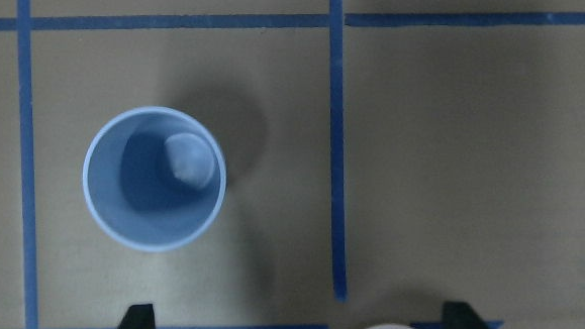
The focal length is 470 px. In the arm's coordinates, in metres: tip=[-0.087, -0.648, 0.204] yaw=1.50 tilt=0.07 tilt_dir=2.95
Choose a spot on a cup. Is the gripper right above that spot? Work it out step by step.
Cup: at (155, 165)
Spot straight below the gripper: (278, 204)
Gap right in the image ≈ -0.094 m
Gap up in the image ≈ 0.031 m
Image right, in the arm's axes = (cos(yaw), sin(yaw)) = (cos(1.50), sin(1.50)) = (0.071, 0.997)
Image up, in the arm's axes = (-sin(yaw), cos(yaw)) = (-0.997, 0.071)
Move = gap right * image right + gap up * image up = -0.094 * (0.071, 0.997) + 0.031 * (-0.997, 0.071) = (-0.038, -0.092) m
New position = tip + move = (-0.087, -0.648) + (-0.038, -0.092) = (-0.125, -0.740) m
Distance to move = sqrt((-0.038)^2 + (-0.092)^2) = 0.100 m
Lined up (within 0.02 m)? 0.100 >= 0.02, so no
